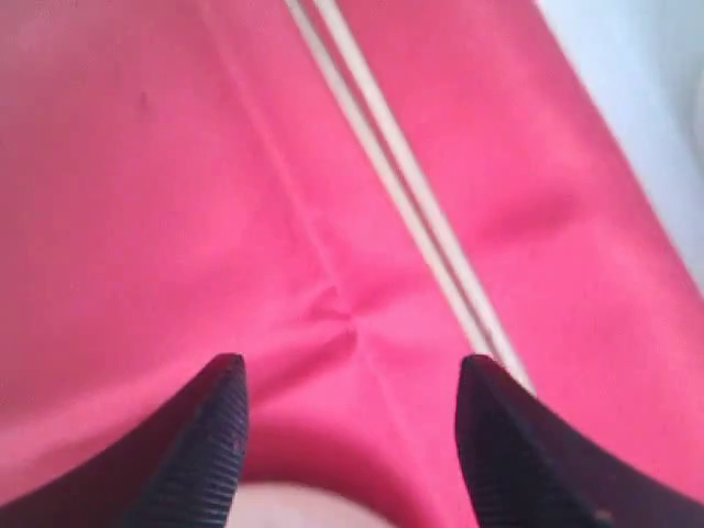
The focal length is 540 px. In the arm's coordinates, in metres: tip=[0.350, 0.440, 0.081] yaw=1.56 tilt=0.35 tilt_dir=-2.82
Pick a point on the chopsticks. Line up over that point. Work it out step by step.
Chopsticks: at (396, 177)
Spot straight below the gripper: (377, 323)
Error right in the picture ≈ 0.006 m
Error up in the picture ≈ 0.057 m
Picture right, in the arm's axes = (cos(yaw), sin(yaw)) = (cos(1.56), sin(1.56)) = (0.011, 1.000)
Picture up, in the arm's axes = (-sin(yaw), cos(yaw)) = (-1.000, 0.011)
Move = error right × picture right + error up × picture up = 0.006 × (0.011, 1.000) + 0.057 × (-1.000, 0.011) = (-0.057, 0.007) m
New position = tip + move = (0.350, 0.440) + (-0.057, 0.007) = (0.293, 0.447) m
Distance to move = √((-0.057)² + 0.007²) = 0.057 m
Already lined up (within 0.02 m)? 0.057 ≥ 0.02, so no
